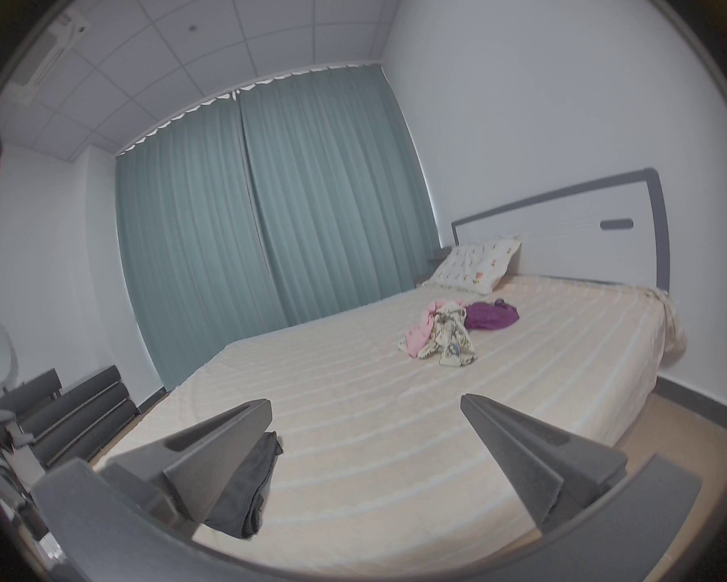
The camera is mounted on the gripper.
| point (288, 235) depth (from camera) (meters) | 1.8 |
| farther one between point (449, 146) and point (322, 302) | point (322, 302) |
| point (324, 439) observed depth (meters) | 0.4 |
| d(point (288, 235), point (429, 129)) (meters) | 1.6 |
